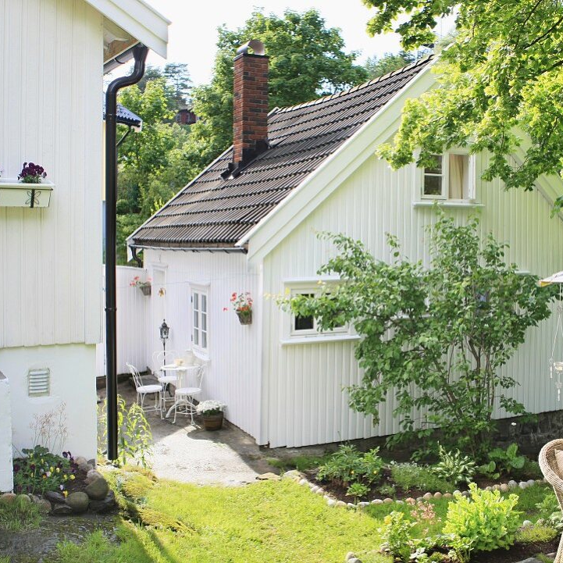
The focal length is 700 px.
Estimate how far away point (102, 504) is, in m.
6.109
